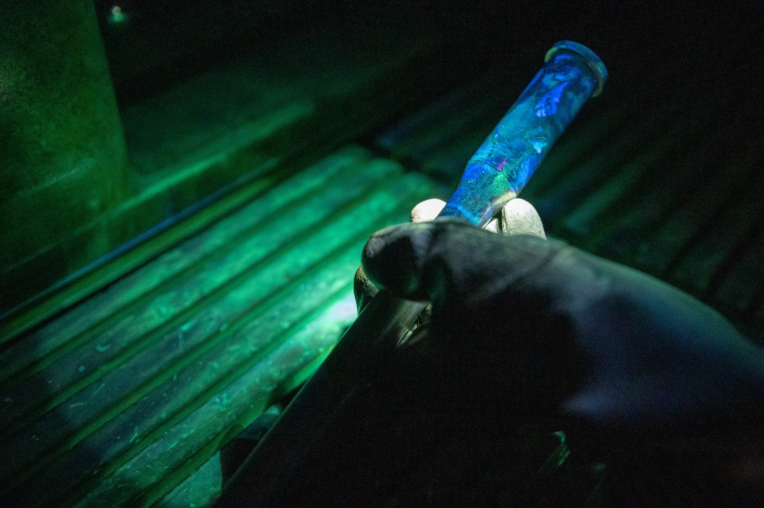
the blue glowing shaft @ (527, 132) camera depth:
0.375 meters
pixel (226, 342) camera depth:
0.404 meters
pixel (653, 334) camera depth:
0.255 meters
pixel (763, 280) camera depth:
0.405 meters
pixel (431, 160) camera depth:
0.507 meters
